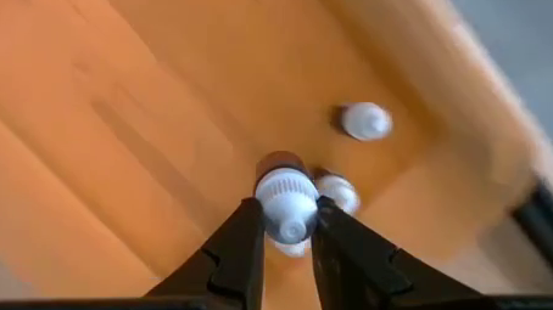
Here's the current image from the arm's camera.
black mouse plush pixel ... not visible
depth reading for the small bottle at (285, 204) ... 10.4 centimetres
